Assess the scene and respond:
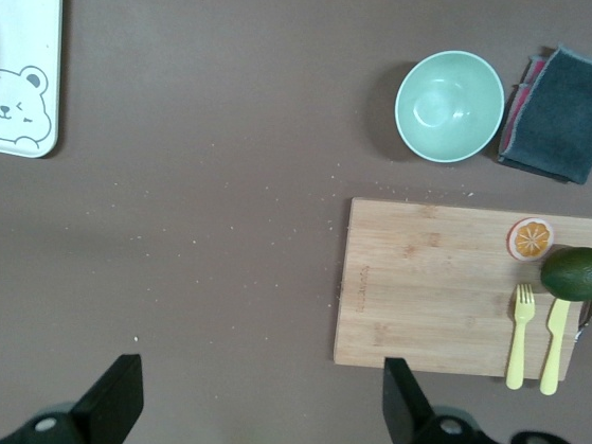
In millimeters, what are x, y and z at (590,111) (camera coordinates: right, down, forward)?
(349, -131, 481)

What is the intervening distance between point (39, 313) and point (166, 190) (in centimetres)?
26.7

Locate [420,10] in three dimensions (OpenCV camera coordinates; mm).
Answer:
(145, -247, 472)

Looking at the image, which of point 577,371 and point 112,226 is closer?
point 112,226

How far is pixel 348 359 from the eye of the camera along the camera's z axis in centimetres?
57.3

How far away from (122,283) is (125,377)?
471mm

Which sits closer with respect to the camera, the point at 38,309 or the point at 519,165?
the point at 519,165

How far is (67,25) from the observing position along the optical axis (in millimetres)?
484

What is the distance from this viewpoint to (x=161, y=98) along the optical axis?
50.3 centimetres

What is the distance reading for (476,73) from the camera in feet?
1.468

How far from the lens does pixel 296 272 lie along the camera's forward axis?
0.557 meters

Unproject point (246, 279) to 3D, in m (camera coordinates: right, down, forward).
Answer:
(-0.068, 0.078, 0.561)

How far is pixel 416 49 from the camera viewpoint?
0.483m

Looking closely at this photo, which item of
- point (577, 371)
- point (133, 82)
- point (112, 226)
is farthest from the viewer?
point (577, 371)

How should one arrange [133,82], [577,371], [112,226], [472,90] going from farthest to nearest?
1. [577,371]
2. [112,226]
3. [133,82]
4. [472,90]

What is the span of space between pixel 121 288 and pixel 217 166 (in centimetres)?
22.3

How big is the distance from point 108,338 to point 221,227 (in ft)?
0.791

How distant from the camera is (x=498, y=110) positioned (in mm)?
447

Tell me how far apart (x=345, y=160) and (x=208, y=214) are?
192 millimetres

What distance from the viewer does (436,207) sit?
517 millimetres

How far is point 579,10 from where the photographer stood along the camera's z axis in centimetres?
46.9

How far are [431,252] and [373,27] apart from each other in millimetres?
287
